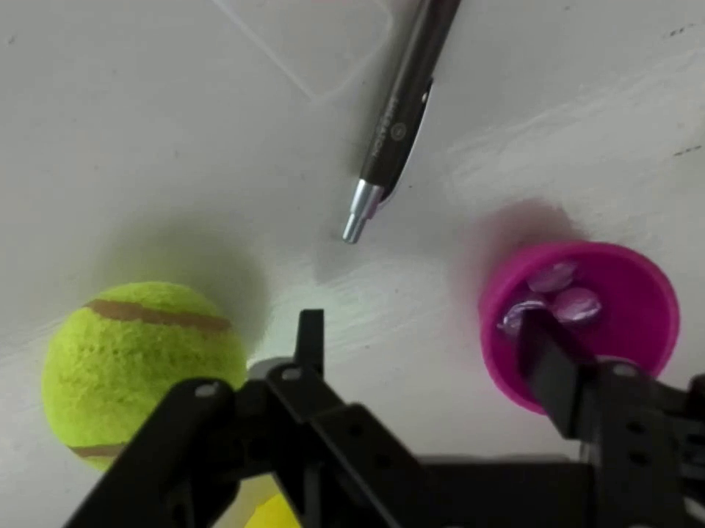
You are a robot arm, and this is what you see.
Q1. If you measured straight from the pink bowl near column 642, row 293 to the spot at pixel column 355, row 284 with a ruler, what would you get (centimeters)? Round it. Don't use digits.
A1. Nine centimetres

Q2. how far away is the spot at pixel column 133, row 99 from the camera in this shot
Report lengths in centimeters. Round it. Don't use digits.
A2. Eighteen centimetres

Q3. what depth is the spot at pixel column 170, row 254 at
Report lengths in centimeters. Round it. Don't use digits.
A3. Twenty centimetres

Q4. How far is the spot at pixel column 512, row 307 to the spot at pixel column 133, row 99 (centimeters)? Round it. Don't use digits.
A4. Fifteen centimetres

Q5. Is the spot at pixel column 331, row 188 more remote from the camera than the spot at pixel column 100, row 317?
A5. Yes

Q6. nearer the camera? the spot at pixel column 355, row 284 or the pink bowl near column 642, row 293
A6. The pink bowl near column 642, row 293

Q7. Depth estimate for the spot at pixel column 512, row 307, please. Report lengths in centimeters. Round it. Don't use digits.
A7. Eighteen centimetres

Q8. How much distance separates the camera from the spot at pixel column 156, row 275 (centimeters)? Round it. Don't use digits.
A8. Twenty centimetres

